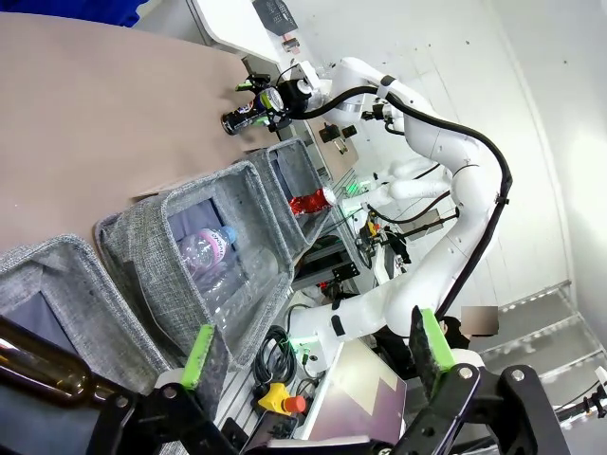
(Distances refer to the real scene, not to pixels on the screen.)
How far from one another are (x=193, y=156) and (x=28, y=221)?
0.349 meters

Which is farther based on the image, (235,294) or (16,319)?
(235,294)

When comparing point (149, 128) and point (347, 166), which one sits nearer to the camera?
point (149, 128)

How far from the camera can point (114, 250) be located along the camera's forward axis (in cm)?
34.2

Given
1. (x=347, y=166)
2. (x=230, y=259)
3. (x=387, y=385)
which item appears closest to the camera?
(x=230, y=259)

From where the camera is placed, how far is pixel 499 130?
2870mm

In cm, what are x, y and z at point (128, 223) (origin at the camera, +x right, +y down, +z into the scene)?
(-18.8, -1.0, 33.7)

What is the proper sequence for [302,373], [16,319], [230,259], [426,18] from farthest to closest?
[426,18]
[302,373]
[230,259]
[16,319]

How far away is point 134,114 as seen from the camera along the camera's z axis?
471mm

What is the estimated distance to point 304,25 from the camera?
3102mm

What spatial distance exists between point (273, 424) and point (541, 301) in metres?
3.864

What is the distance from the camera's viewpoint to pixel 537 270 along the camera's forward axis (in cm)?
319.6

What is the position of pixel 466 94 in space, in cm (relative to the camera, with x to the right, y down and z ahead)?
(156.1, -132.8, 287.5)

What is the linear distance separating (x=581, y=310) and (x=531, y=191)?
4.834 ft

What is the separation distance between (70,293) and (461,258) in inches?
28.31

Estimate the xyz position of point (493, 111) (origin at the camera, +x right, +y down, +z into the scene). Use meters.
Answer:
(1.832, -1.168, 2.833)

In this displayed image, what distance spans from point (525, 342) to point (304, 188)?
3.193m

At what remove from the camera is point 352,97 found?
79.6cm

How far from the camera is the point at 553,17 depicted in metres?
1.603

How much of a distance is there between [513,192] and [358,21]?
2318mm

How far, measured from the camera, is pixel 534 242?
3.105m

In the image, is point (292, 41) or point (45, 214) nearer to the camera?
point (45, 214)

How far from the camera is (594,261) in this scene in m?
2.383
